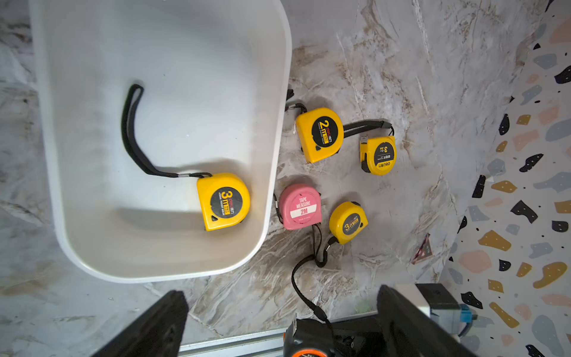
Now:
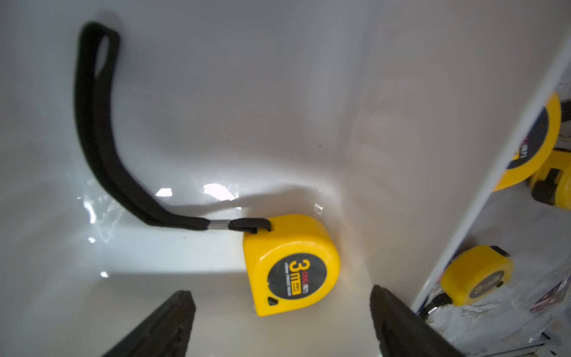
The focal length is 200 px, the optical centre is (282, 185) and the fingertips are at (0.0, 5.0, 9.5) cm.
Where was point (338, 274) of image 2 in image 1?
[250, 203]
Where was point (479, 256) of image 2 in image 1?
[344, 206]
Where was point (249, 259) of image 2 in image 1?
[200, 192]
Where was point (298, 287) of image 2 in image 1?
[228, 209]
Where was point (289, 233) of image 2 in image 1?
[220, 176]
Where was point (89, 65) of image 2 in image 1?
[129, 100]
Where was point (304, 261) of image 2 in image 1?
[229, 192]
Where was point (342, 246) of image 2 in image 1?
[252, 189]
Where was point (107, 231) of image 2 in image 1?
[122, 179]
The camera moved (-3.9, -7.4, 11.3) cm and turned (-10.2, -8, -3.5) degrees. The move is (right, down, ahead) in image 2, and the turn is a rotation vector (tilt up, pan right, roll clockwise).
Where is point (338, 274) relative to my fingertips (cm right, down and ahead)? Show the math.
In image 1: (250, 203)
Lens distortion: small
With the camera's turn undone = (250, 203) rotated by (10.2, 8, 3.5) degrees = (278, 166)
Parallax in y = 166 - 274 = -108 px
Pixels from centre = 166 - 185 = -19 px
Depth = (focal length * move down - pixels from centre * move ahead) / parallax = (200 * (-7.4) - (-19) * 11.3) / (-108) = (-1480 - (-214.7)) / (-108) = -1265.3 / (-108) = 11.7 cm
Right of the camera ≈ 3.3 cm
Down from the camera ≈ 4.9 cm
Offset = (right, down, depth) - fingertips = (3.3, 4.9, 11.7) - (0.0, 5.0, 9.5) = (3.3, -0.1, 2.2) cm
Between the fingers? no
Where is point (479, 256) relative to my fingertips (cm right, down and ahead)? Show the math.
In image 1: (344, 206)
Lens distortion: small
With the camera's turn undone = (344, 206) rotated by (10.2, 8, 3.5) degrees = (375, 175)
Parallax in x = 375 - 479 = -104 px
Pixels from centre = 375 - 282 = 93 px
Depth = (focal length * move right - pixels from centre * move ahead) / parallax = (200 * (-3.9) - 93 * 11.3) / (-104) = (-780 - 1050.9) / (-104) = -1830.9 / (-104) = 17.6 cm
Right of the camera ≈ 17.4 cm
Down from the camera ≈ 5.8 cm
Offset = (right, down, depth) - fingertips = (17.4, 5.8, 17.6) - (0.0, 5.0, 9.5) = (17.4, 0.8, 8.1) cm
Between the fingers? no
